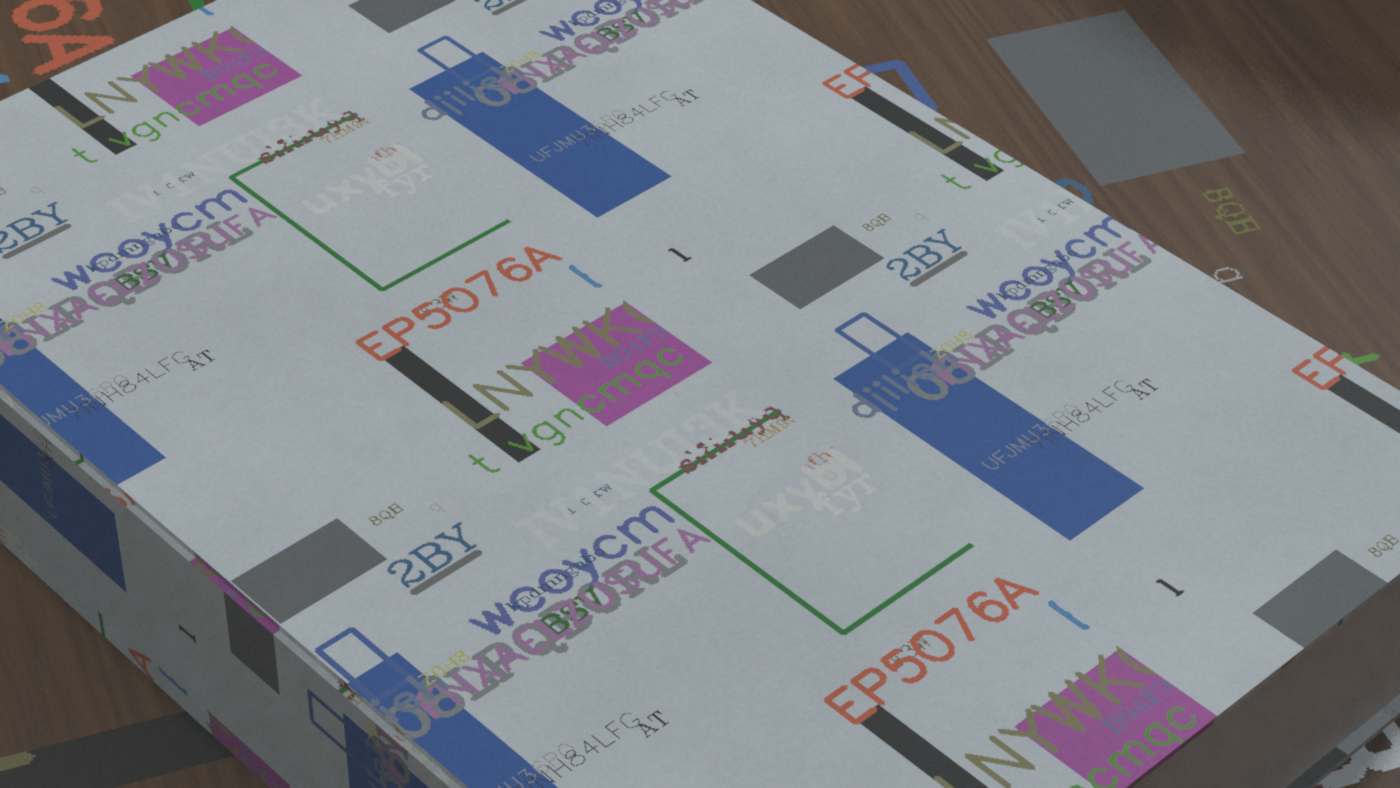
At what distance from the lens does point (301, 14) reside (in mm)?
471

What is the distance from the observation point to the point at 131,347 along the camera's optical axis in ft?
1.35

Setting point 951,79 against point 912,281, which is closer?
point 912,281

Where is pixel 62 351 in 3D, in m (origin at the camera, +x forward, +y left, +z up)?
(0.411, 0.085, 0.006)

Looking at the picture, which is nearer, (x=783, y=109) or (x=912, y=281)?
(x=912, y=281)

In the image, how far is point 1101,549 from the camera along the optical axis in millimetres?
385

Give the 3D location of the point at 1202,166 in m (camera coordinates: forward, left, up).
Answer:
(0.500, -0.082, 0.037)

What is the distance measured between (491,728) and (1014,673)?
0.06 meters

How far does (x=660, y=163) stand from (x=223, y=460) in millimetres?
85

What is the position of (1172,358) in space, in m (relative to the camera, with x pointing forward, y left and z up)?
(0.413, -0.064, 0.005)

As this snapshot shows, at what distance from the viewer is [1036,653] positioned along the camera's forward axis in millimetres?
371

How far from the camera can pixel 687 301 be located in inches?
16.56

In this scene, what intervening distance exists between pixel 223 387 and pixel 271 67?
73mm

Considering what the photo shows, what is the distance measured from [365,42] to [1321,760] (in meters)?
0.18

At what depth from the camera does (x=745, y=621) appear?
375 millimetres

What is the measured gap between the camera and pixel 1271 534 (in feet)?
1.27

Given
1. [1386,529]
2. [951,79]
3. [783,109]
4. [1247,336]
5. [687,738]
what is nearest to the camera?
[687,738]

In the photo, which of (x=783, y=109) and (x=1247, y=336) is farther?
(x=783, y=109)

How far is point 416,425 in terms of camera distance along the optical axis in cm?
40.1

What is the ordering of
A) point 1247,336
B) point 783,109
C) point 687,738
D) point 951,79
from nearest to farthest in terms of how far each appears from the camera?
point 687,738 < point 1247,336 < point 783,109 < point 951,79

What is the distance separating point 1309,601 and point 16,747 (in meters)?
0.17

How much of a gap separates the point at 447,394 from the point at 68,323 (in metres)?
0.05

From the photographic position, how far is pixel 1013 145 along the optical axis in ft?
1.65
